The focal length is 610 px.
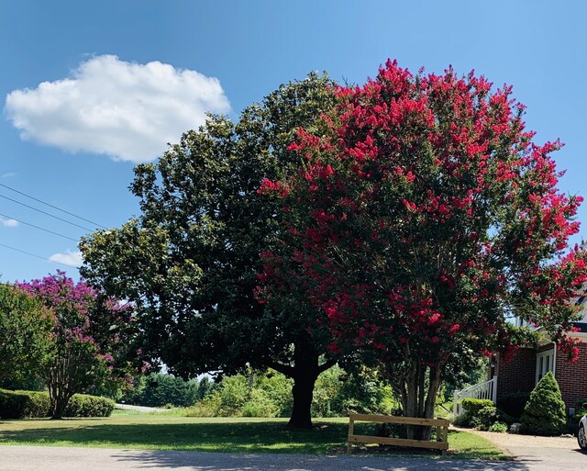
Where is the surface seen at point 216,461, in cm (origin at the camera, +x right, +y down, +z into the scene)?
(-154, 454, 1225)

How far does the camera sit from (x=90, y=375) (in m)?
35.6

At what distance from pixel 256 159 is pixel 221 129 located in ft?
7.00

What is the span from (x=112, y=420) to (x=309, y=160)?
24871 mm

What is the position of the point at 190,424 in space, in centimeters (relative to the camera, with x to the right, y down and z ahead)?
(-453, 829, 2670)

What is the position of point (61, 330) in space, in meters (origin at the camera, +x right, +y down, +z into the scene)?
(-12.84, 5.29, 33.75)

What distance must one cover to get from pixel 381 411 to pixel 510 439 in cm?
1488

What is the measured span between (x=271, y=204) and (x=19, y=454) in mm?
11612

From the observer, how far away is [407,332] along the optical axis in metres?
14.2

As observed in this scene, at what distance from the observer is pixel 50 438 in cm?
1816

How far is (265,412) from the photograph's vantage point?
117 ft

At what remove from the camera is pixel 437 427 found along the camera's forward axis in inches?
585

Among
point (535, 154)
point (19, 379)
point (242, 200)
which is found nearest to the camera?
point (535, 154)

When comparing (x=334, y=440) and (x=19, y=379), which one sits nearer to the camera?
(x=334, y=440)

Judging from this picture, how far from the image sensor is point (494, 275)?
14164mm

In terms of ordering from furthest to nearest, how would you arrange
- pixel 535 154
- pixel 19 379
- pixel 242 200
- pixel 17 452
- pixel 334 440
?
pixel 19 379 > pixel 242 200 > pixel 334 440 > pixel 535 154 > pixel 17 452

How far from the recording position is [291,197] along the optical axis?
16.2 metres

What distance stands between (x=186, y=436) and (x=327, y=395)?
17030 millimetres

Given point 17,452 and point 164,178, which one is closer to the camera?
point 17,452

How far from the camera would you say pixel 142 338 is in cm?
2102

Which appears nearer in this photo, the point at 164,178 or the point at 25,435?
the point at 25,435

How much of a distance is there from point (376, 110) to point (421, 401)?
25.4ft

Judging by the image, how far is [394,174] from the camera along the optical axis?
561 inches
